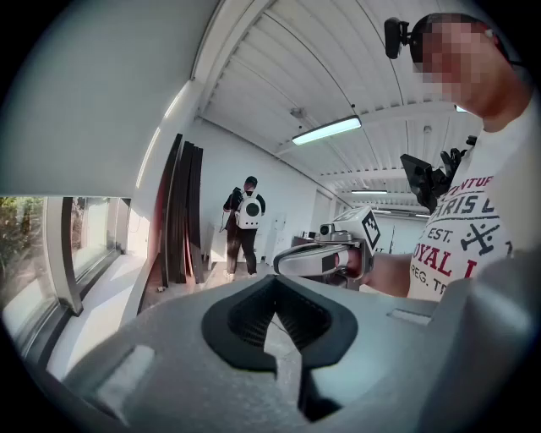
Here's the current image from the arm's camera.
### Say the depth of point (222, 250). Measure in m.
2.016 m.

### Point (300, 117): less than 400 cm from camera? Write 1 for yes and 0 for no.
1

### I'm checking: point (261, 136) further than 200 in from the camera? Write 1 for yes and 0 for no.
0

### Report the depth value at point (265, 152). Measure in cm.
301.1 cm.

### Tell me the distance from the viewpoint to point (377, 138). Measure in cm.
169.7 cm.

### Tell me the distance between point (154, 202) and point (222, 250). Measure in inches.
51.0 in.

